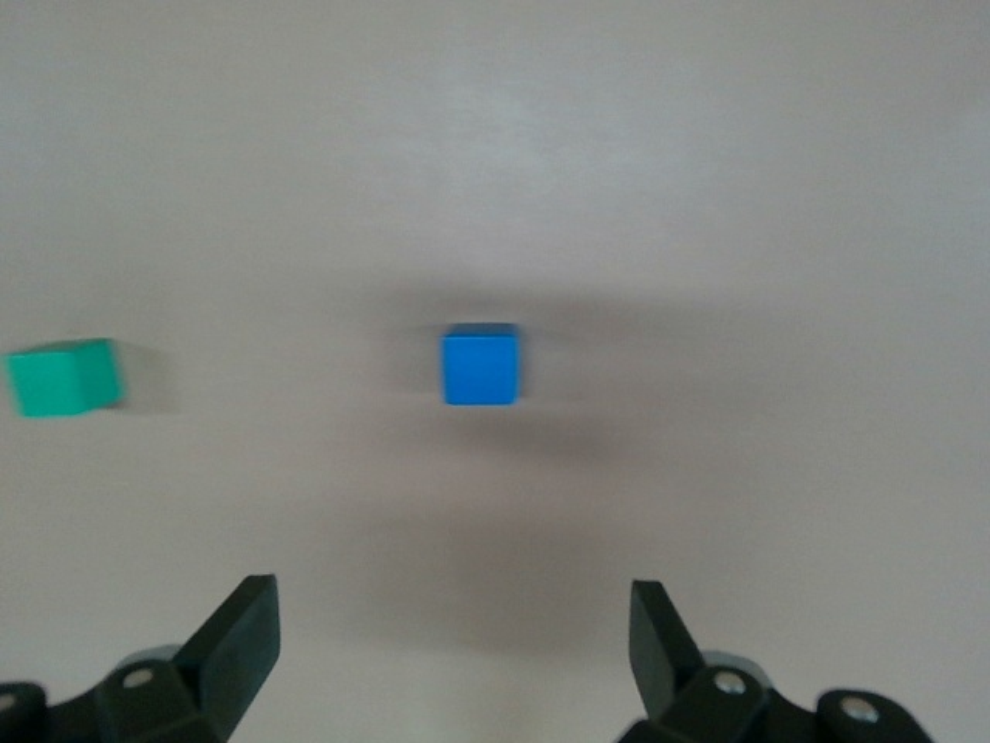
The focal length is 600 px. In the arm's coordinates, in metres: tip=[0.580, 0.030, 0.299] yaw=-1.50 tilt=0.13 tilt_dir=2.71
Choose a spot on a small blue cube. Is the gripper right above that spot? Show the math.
Small blue cube: at (480, 352)
Spot straight below the gripper: (502, 376)
Offset right in the image ≈ -0.015 m
Offset up in the image ≈ 0.017 m
Image right, in the arm's axes = (cos(yaw), sin(yaw)) = (cos(-1.50), sin(-1.50)) = (0.071, -0.997)
Image up, in the arm's axes = (-sin(yaw), cos(yaw)) = (0.997, 0.071)
Move = offset right × image right + offset up × image up = -0.015 × (0.071, -0.997) + 0.017 × (0.997, 0.071) = (0.016, 0.016) m
Target = tip + move = (0.580, 0.030) + (0.016, 0.016) = (0.596, 0.046) m
Distance to move = √(0.016² + 0.016²) = 0.023 m
Lined up (within 0.02 m)? 0.023 ≥ 0.02, so no
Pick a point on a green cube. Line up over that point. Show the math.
Green cube: at (70, 378)
Spot straight below the gripper: (502, 376)
Offset right in the image ≈ -0.313 m
Offset up in the image ≈ -0.001 m
Image right, in the arm's axes = (cos(yaw), sin(yaw)) = (cos(-1.50), sin(-1.50)) = (0.071, -0.997)
Image up, in the arm's axes = (-sin(yaw), cos(yaw)) = (0.997, 0.071)
Move = offset right × image right + offset up × image up = -0.313 × (0.071, -0.997) + (-0.001) × (0.997, 0.071) = (-0.023, 0.312) m
Target = tip + move = (0.580, 0.030) + (-0.023, 0.312) = (0.557, 0.342) m
Distance to move = √((-0.023)² + 0.312²) = 0.313 m
Lined up already (within 0.02 m)? 0.313 ≥ 0.02, so no
